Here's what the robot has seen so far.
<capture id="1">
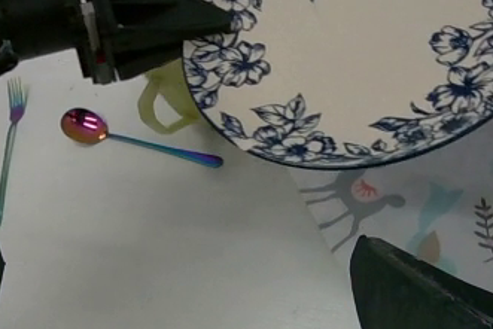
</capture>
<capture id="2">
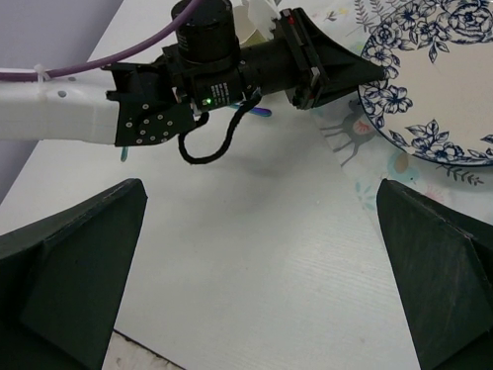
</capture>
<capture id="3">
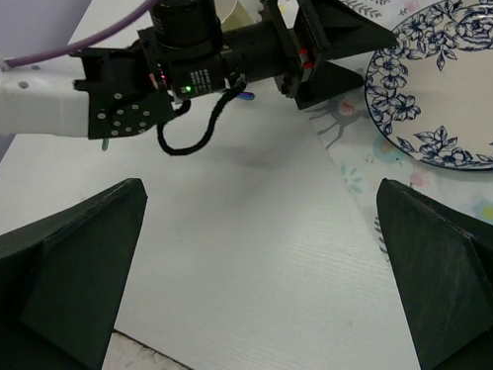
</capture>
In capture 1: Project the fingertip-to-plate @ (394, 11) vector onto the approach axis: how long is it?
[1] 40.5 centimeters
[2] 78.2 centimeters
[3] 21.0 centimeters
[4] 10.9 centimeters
[3]
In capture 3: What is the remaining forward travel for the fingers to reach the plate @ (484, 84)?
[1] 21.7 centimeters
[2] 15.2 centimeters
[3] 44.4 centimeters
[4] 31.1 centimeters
[1]
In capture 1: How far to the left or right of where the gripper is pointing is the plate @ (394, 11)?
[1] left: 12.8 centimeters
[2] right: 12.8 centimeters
[2]
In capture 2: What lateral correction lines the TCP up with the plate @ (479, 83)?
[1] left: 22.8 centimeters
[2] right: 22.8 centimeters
[2]
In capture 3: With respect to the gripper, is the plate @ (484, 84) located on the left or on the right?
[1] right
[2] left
[1]
